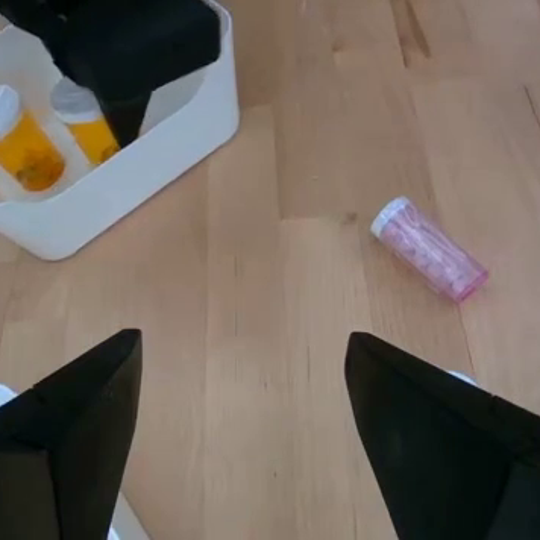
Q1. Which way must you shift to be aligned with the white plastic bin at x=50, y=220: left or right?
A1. Left, that's it.

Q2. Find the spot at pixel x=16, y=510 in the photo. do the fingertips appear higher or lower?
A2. The fingertips are higher in the photo.

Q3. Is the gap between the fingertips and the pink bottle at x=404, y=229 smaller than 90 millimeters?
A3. No

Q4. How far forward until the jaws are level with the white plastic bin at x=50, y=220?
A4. 199 millimeters forward.

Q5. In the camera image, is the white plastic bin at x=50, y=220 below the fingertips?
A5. No.

